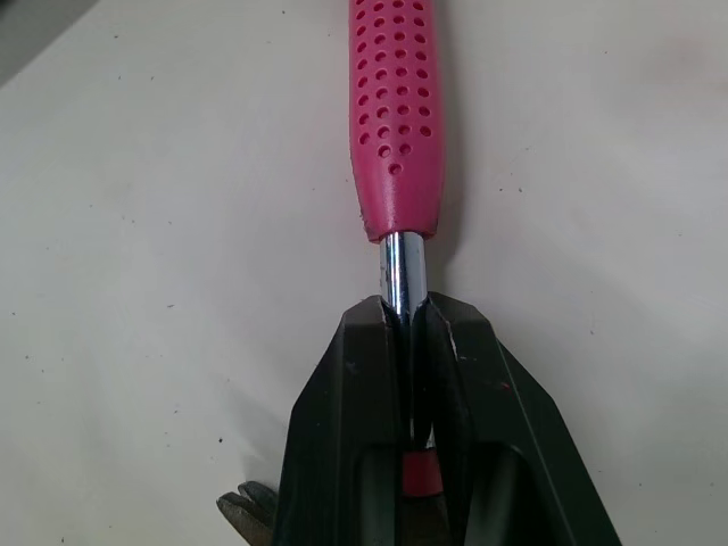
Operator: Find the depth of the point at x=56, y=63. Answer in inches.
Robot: 4.6 in.
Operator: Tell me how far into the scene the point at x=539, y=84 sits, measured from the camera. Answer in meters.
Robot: 0.106 m.
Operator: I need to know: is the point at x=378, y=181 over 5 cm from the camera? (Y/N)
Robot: Y.
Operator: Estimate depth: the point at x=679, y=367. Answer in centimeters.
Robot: 8.9 cm.
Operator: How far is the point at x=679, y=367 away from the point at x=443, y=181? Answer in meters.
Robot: 0.062 m.
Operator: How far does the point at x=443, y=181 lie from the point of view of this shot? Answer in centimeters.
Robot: 9.9 cm.
